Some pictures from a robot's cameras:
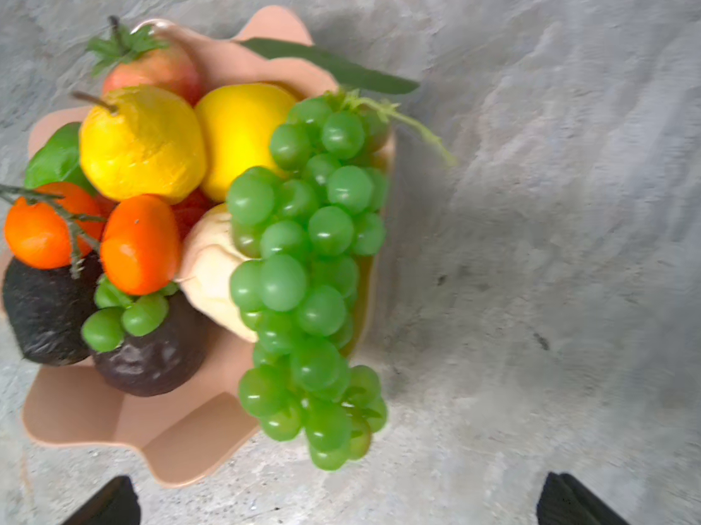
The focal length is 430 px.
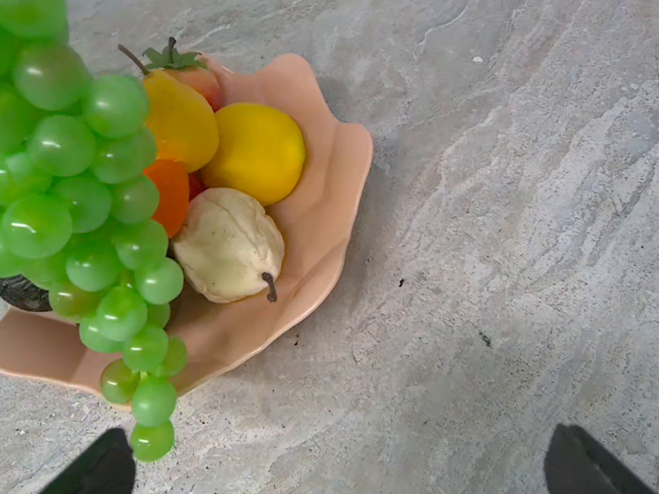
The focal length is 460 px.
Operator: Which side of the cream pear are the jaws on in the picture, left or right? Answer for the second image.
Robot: right
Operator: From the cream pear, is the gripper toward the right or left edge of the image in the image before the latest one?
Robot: right
